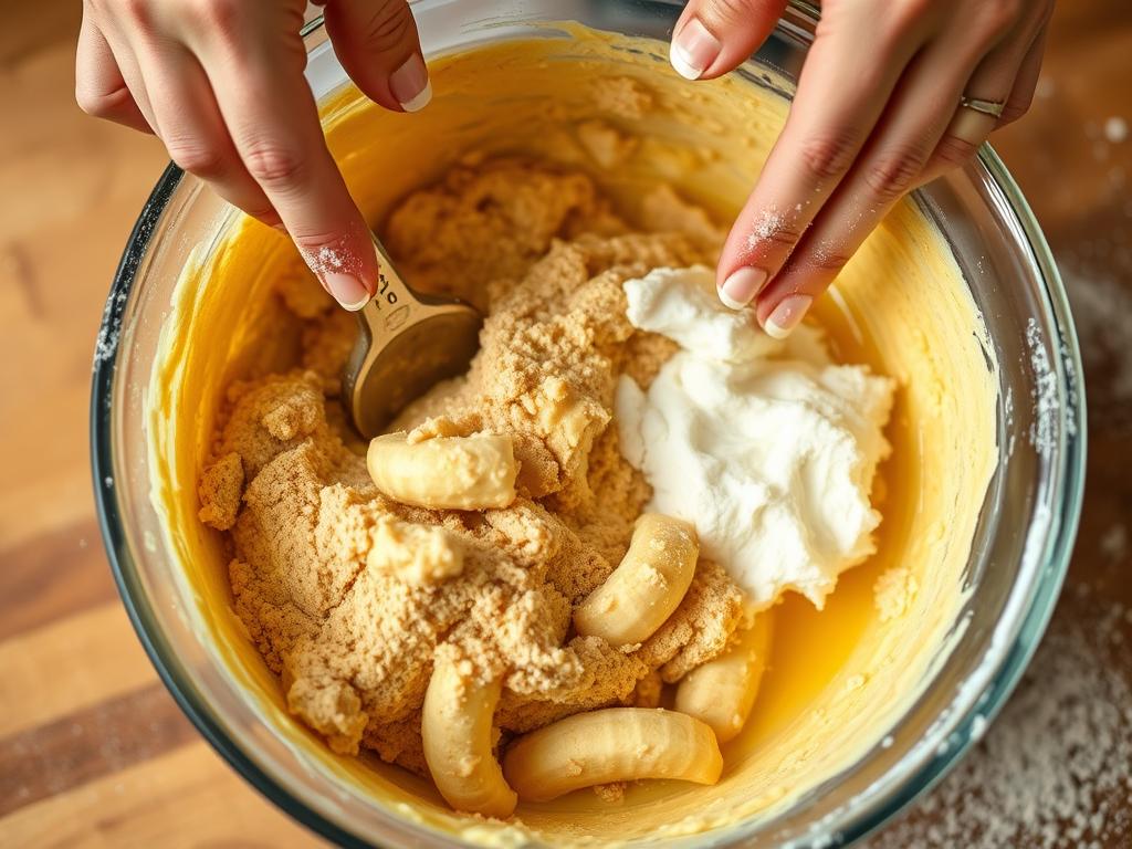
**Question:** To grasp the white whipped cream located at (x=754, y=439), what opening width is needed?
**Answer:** Roughly 2.7 inches.

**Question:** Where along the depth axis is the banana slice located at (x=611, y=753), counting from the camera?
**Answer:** Roughly 14.9 inches.

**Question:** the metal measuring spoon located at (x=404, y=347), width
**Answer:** Roughly 1.6 inches.

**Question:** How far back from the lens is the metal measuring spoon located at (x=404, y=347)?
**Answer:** Roughly 16.4 inches.

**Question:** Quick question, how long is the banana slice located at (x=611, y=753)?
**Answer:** Roughly 2.1 inches.

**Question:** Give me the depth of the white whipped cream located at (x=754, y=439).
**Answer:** Roughly 16.4 inches.

